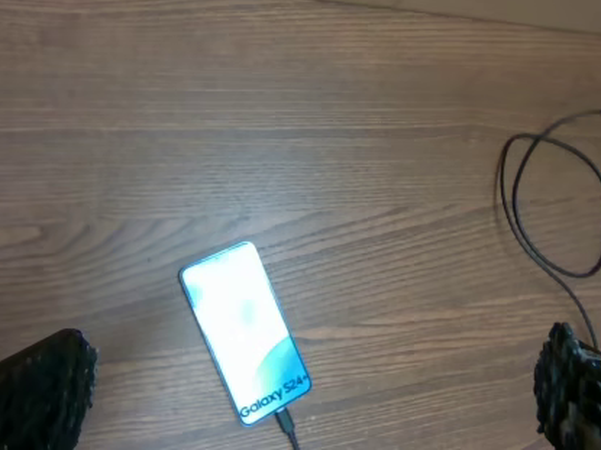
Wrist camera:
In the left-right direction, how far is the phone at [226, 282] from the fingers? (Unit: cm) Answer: Just about 9.2 cm to the left.
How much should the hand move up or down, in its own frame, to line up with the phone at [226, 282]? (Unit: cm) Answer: Shift 20.5 cm down.
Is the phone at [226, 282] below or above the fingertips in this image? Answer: The phone at [226, 282] appears above the fingertips in the image.
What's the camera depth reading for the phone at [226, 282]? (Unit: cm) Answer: I'd say 45.0 cm.
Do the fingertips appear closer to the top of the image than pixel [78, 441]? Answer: Yes.
